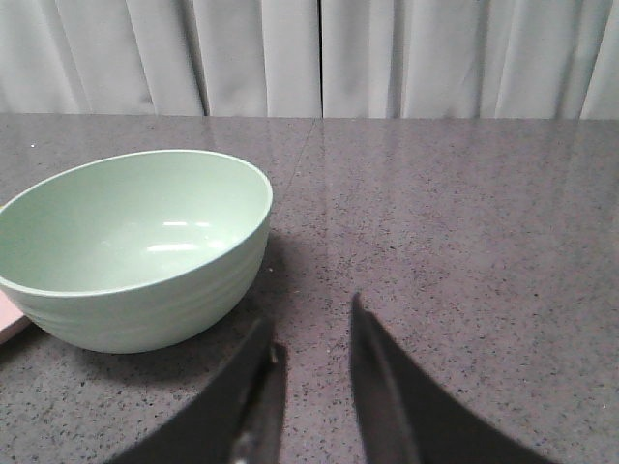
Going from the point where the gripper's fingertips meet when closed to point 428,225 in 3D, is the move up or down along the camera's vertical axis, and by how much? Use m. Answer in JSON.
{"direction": "up", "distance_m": 0.027}

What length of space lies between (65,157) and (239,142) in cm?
24.4

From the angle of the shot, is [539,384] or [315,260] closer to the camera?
[539,384]

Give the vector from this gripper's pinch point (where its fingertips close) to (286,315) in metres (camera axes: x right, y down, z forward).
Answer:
(-0.019, 0.044, 0.264)

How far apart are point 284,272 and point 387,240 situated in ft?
0.36

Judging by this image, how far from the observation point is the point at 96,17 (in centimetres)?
73.2

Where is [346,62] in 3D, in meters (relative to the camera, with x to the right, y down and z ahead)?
(0.061, -0.238, 0.718)

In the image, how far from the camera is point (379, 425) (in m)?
0.09

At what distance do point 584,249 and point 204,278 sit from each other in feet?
1.15

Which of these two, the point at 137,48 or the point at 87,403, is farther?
the point at 137,48

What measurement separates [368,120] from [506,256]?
0.38 meters

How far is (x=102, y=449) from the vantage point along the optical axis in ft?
0.94

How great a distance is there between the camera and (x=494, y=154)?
0.62 metres

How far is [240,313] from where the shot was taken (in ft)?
1.26

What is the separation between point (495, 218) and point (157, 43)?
22.06 inches

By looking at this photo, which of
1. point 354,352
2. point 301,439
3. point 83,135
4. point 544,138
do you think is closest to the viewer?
point 354,352

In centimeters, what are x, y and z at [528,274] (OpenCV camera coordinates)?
(19.1, 4.6, 41.2)

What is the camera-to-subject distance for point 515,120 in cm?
72.2

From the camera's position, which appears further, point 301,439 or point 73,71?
point 73,71

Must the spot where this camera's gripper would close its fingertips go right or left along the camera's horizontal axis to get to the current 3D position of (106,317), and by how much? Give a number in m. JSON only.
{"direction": "left", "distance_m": 0.117}

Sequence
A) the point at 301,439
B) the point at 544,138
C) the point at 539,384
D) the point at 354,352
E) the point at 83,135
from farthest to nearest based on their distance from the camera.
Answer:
the point at 83,135, the point at 544,138, the point at 539,384, the point at 301,439, the point at 354,352

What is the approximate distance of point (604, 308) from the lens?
0.37m

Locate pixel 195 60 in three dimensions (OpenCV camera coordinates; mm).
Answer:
(-176, -255, 761)

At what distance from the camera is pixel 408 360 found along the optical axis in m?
0.09

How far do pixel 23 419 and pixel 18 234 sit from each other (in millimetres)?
130

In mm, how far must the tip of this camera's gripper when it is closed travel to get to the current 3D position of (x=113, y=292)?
179

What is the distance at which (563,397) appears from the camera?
306mm
